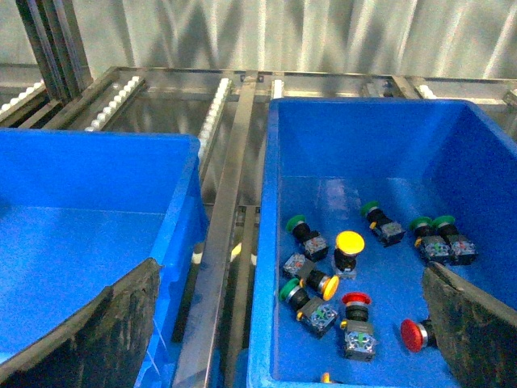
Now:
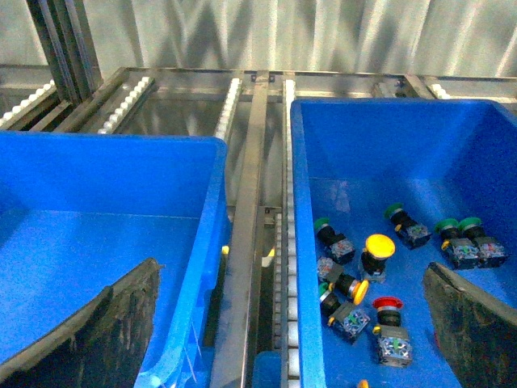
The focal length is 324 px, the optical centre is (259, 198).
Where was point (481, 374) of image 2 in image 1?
on the gripper
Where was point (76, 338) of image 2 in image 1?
on the gripper
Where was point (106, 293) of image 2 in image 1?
on the gripper
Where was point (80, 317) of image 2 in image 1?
on the gripper
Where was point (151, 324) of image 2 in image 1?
on the gripper
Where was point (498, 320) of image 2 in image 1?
on the gripper
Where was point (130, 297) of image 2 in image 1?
on the gripper
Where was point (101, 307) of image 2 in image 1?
on the gripper
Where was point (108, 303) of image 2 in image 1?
on the gripper
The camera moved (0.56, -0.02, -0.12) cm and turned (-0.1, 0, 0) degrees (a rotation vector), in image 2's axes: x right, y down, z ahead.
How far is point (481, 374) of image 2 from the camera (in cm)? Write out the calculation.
In image 1: it moves with the camera, so can't triangulate
Estimated depth ≈ 7.7 cm
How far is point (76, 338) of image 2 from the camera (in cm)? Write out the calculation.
In image 1: it moves with the camera, so can't triangulate
Estimated depth ≈ 6.6 cm
